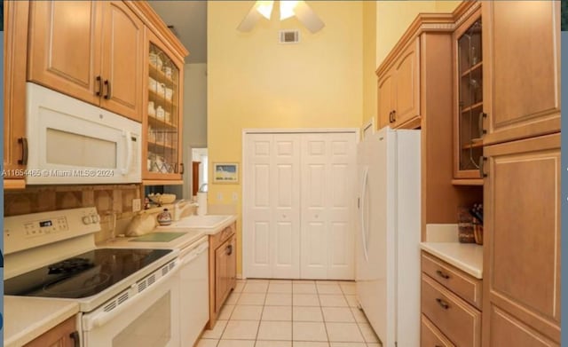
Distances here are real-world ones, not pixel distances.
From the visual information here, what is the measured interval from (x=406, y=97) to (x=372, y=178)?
27.8 inches

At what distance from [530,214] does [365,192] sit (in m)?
1.36

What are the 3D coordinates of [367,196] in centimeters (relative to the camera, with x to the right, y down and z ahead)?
(73, 20, 233)

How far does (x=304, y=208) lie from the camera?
3.67 m

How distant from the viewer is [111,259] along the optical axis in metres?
1.53

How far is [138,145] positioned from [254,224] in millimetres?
2231

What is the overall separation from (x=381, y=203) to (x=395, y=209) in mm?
127

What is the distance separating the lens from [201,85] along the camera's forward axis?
5207 mm

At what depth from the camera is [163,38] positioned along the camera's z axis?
2098 mm

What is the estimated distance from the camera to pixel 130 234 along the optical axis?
213 cm

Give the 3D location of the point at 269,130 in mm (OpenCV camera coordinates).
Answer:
(-202, -599, 3686)

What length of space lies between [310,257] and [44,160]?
314 centimetres

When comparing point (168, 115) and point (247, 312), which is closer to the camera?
point (168, 115)

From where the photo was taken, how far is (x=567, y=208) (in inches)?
36.2

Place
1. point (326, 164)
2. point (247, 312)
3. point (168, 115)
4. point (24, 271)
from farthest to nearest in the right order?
point (326, 164), point (247, 312), point (168, 115), point (24, 271)

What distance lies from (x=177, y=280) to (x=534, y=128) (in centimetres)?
201

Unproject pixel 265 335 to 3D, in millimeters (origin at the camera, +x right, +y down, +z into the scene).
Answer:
(-158, 1412, 2326)

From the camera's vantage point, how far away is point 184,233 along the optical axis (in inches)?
86.4

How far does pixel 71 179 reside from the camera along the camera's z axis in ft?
4.02

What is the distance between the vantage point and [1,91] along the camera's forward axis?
94 centimetres

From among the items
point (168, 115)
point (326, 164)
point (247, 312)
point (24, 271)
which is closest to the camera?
point (24, 271)

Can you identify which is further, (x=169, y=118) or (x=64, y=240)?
(x=169, y=118)
